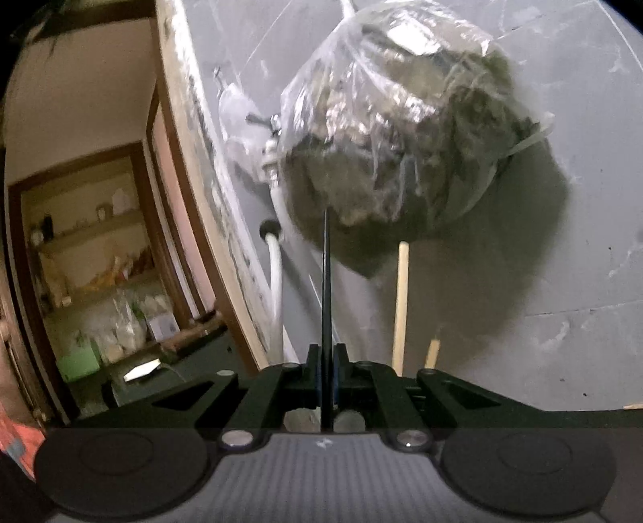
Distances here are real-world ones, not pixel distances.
est. distance pixel (184, 151) to pixel (304, 133): 453 mm
farther of pixel (304, 133) and pixel (246, 457): pixel (304, 133)
estimated depth of pixel (205, 507): 32 mm
depth reading for pixel (381, 51): 187 mm
nearest pick (pixel (184, 151), pixel (414, 134)): pixel (414, 134)
camera-to-pixel (478, 330) distance: 342 mm
